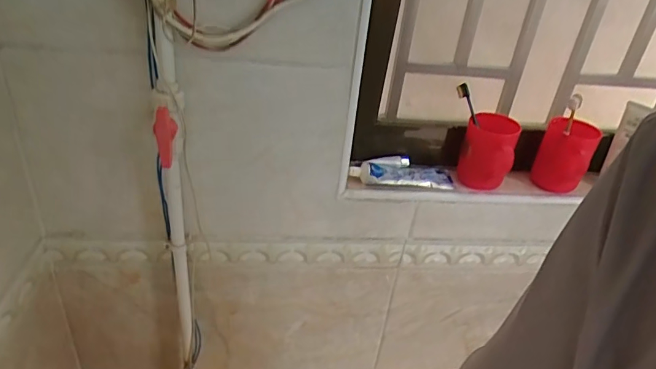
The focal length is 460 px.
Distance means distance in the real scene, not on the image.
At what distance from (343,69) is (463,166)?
0.296 meters

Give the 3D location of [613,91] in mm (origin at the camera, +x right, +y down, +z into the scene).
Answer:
(600, -196, 968)

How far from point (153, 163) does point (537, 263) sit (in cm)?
70.8

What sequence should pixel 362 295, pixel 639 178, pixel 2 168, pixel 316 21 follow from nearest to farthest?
1. pixel 639 178
2. pixel 316 21
3. pixel 2 168
4. pixel 362 295

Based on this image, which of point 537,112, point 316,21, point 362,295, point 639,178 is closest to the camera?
point 639,178

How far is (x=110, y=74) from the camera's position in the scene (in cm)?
60.1

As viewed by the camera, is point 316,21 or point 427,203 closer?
point 316,21

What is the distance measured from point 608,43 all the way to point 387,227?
58.0 centimetres

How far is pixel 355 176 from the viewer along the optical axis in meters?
0.761

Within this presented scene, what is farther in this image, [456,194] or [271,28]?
[456,194]

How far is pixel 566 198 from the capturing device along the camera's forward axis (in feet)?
2.612

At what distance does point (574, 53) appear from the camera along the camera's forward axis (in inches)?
36.07

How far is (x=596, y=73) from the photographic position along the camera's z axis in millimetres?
939

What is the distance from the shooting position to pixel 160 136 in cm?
58.2

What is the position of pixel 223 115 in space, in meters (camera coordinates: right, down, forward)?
(-0.151, -0.100, 0.663)

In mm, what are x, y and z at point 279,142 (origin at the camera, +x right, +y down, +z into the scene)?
(-73, -64, 697)

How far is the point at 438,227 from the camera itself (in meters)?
0.811

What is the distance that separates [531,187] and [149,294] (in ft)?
2.286

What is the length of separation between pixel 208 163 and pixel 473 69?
57.8 centimetres

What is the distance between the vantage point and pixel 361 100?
27.25 inches

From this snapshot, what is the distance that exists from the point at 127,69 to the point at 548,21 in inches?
29.56

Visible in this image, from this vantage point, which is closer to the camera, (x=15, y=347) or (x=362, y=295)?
(x=15, y=347)

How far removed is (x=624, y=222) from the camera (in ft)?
0.766
